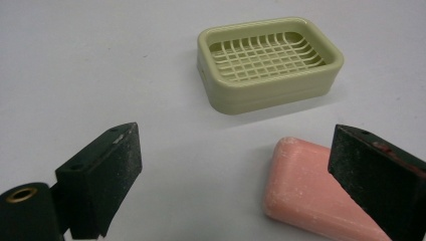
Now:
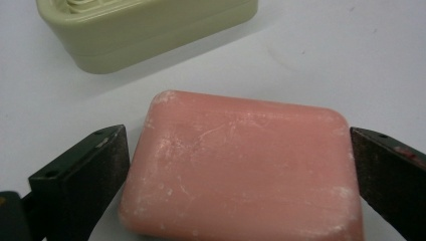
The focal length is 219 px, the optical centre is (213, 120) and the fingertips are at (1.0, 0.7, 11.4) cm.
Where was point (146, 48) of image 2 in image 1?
[260, 104]
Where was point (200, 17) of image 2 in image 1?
[298, 90]
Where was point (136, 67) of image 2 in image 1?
[250, 114]
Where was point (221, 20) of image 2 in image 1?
[309, 93]
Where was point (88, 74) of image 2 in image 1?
[219, 113]
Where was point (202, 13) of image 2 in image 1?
[300, 88]
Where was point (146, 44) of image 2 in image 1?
[261, 102]
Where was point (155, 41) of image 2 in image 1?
[267, 100]
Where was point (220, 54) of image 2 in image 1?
[306, 115]
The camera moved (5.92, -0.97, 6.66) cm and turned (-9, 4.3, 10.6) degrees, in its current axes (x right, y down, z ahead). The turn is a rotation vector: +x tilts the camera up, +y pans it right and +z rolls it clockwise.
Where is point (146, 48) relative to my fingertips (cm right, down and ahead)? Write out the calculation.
Same point in image 1: (260, 104)
Lens distortion: small
With the camera's turn undone = (260, 104) rotated by (9, -4.3, -10.6) degrees = (237, 62)
Parallax in x = 237 - 146 = 91 px
Pixels from centre = 237 - 213 = 24 px
Depth = (focal length · move right - pixels from centre · move ahead) / parallax = (219 · 5.92 - 24 · 6.66) / 91 = (1296.48 - 159.84) / 91 = 1136.64 / 91 = 12.5 cm
Right of the camera = (x - centre x) · depth / focal length = (146 - 213) · 12.5 / 219 = -3.8 cm
Down from the camera = (y - centre y) · depth / focal length = (48 - 120) · 12.5 / 219 = -4.1 cm
Offset = (right, down, depth) - fingertips = (-3.8, -4.1, 12.5) - (1.0, 0.7, 11.4) = (-4.8, -4.8, 1.1) cm
If I closed now, would that point be between the fingertips? no
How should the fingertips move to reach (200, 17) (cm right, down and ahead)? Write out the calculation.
Same point in image 1: (298, 90)
Lens distortion: small
With the camera's turn undone = (298, 90) rotated by (9, -4.3, -10.6) degrees = (272, 41)
Parallax in x = 272 - 200 = 72 px
Pixels from centre = 272 - 213 = 59 px
Depth = (focal length · move right - pixels from centre · move ahead) / parallax = (219 · 5.92 - 59 · 6.66) / 72 = (1296.48 - 392.94) / 72 = 903.54 / 72 = 12.5 cm
Right of the camera = (x - centre x) · depth / focal length = (200 - 213) · 12.5 / 219 = -0.7 cm
Down from the camera = (y - centre y) · depth / focal length = (17 - 120) · 12.5 / 219 = -5.9 cm
Offset = (right, down, depth) - fingertips = (-0.7, -5.9, 12.5) - (1.0, 0.7, 11.4) = (-1.7, -6.6, 1.1) cm
If I closed now, would that point be between the fingertips? no
